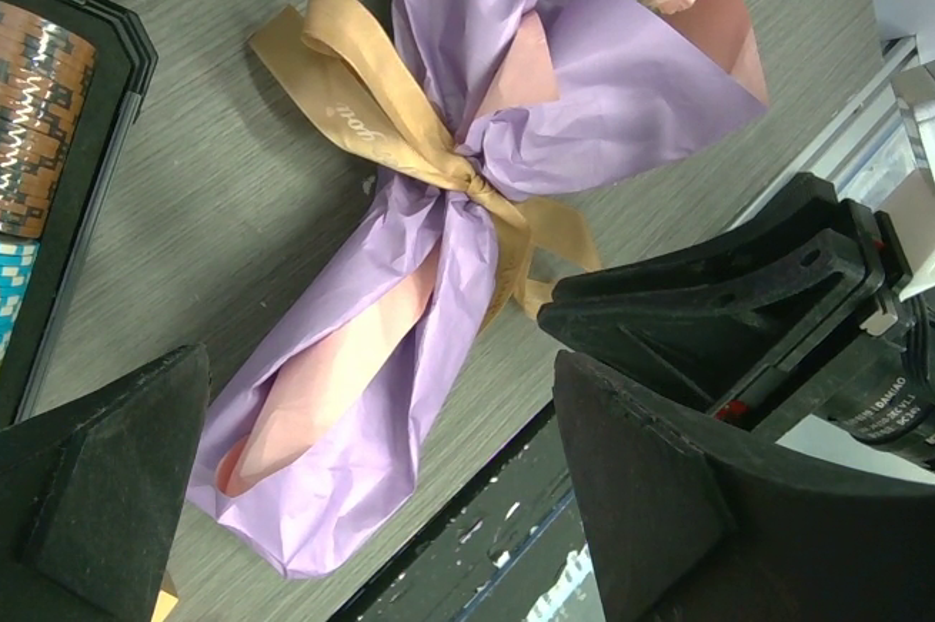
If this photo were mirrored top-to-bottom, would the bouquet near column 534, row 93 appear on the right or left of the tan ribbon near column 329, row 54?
right
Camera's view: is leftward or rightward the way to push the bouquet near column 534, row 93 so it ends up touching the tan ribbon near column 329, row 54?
leftward
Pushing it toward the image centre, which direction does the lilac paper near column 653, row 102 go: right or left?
left
